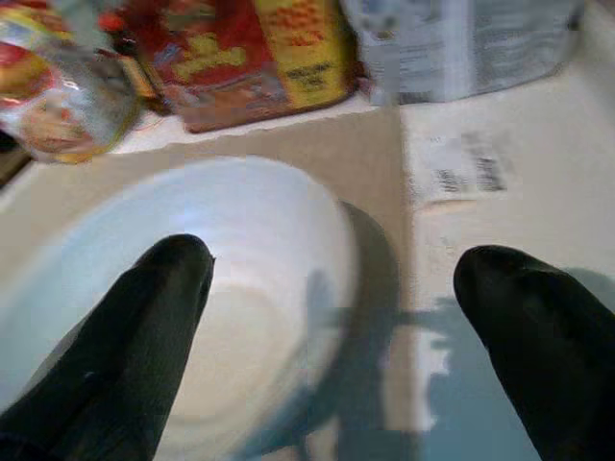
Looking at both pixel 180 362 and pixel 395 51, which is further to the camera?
pixel 395 51

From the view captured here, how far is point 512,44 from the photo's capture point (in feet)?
0.84

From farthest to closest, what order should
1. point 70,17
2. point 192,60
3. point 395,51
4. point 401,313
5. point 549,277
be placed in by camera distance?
point 70,17, point 192,60, point 395,51, point 401,313, point 549,277

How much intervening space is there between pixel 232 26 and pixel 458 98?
0.589 ft

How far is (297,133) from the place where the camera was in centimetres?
32.2

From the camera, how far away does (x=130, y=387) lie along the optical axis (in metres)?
0.06

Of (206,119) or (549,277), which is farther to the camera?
(206,119)

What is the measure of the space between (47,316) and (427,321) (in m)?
0.18

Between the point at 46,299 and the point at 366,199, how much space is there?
0.18 m

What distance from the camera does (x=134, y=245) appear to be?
0.21 m

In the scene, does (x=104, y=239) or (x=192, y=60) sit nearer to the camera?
(x=104, y=239)

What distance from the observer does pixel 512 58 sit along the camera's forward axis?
261mm

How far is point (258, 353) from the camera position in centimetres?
18.8

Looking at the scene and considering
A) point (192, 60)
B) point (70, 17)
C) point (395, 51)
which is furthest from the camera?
point (70, 17)

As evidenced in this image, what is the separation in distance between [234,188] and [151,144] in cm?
24.2

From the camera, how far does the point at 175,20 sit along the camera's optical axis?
30.6cm

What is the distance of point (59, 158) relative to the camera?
419 millimetres

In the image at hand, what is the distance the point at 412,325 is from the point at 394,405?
36mm

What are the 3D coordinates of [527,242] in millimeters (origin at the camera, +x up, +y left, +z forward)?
(-8, -107, 188)

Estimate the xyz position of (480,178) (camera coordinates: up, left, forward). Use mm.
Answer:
(28, -101, 226)

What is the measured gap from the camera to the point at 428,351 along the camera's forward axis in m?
0.17

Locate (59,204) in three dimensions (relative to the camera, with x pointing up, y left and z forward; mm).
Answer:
(20, 233, 366)

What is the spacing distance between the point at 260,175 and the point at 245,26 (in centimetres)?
17.2
